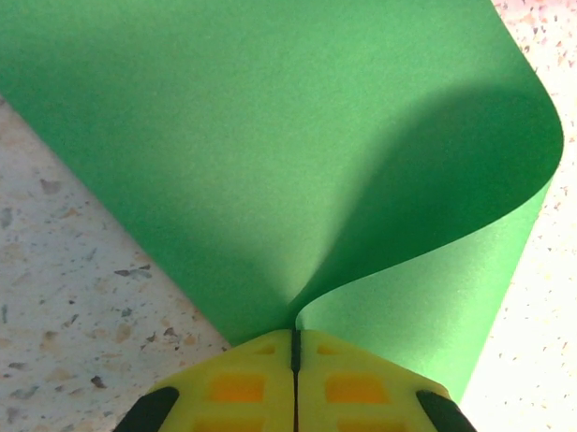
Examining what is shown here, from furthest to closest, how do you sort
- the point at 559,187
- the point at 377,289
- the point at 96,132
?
the point at 559,187 → the point at 377,289 → the point at 96,132

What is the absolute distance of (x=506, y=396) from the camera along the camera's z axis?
0.139 meters

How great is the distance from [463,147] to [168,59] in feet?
0.253

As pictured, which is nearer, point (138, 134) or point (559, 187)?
point (138, 134)

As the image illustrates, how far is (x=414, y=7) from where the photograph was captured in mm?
83

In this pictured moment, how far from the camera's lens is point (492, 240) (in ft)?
0.370

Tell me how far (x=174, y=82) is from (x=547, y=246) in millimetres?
130

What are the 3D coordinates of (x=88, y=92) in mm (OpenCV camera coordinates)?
(-35, -22, 63)

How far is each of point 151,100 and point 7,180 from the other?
2.8cm

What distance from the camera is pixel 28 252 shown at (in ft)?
0.221

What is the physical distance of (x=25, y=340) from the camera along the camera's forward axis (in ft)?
0.232

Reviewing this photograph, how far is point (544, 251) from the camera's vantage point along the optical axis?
0.410 ft

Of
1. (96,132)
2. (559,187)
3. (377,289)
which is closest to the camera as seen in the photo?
(96,132)

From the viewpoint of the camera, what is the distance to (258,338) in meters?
0.082

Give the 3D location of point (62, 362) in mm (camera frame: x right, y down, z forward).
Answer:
(-46, 30, 74)

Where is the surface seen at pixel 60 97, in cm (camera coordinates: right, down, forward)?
(-3.9, -2.0, 6.2)

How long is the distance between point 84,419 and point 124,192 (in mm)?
52

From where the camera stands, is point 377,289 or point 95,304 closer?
point 95,304

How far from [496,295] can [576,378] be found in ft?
0.258

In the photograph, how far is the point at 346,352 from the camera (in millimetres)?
76

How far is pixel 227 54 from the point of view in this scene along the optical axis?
7.1 cm

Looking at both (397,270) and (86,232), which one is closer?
(86,232)
